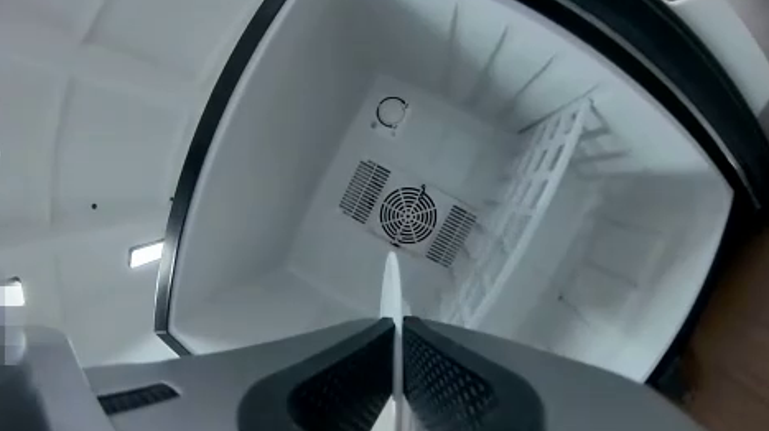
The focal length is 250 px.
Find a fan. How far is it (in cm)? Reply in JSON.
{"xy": [407, 213], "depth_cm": 36.0}
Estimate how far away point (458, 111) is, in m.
0.341
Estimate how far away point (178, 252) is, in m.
0.169
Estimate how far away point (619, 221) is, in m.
0.276
